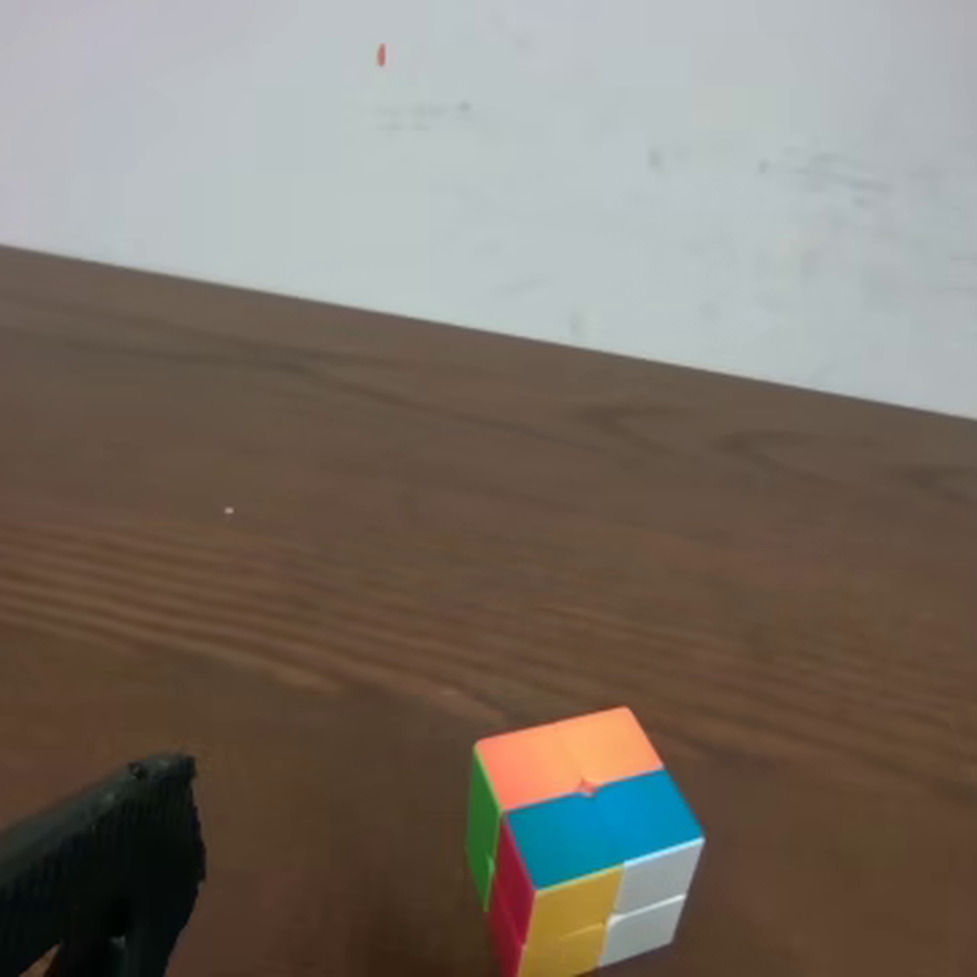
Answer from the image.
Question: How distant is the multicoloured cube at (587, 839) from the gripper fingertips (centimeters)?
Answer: about 14.0 centimeters

